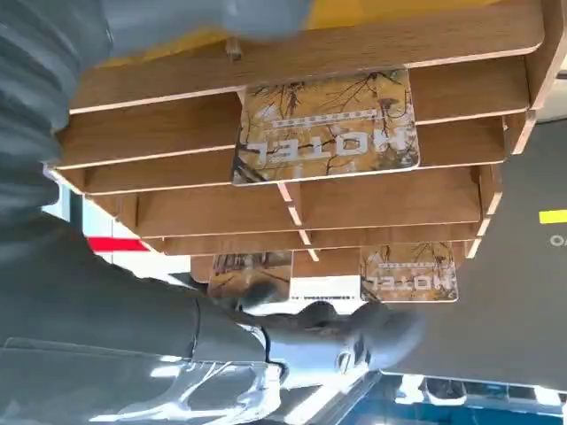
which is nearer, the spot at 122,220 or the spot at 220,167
the spot at 220,167
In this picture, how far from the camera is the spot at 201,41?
0.131m
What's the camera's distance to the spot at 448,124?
0.161m
